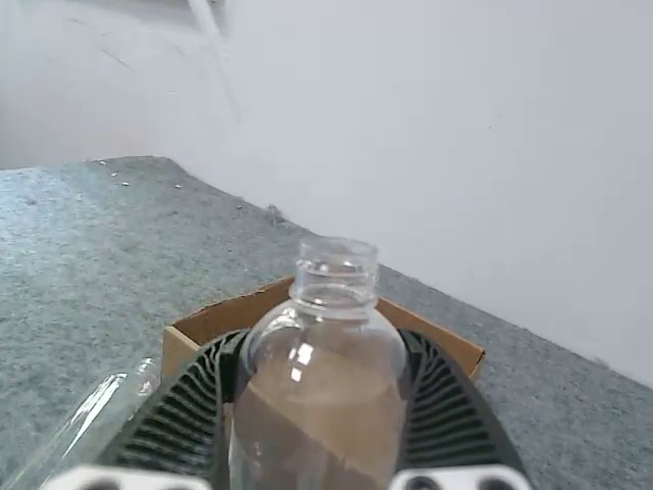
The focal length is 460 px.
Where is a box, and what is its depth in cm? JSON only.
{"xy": [241, 311], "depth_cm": 33.7}
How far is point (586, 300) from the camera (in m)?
0.440
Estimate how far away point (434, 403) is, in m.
0.096
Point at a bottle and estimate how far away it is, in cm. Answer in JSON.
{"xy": [322, 382], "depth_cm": 10.3}
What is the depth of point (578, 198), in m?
0.424
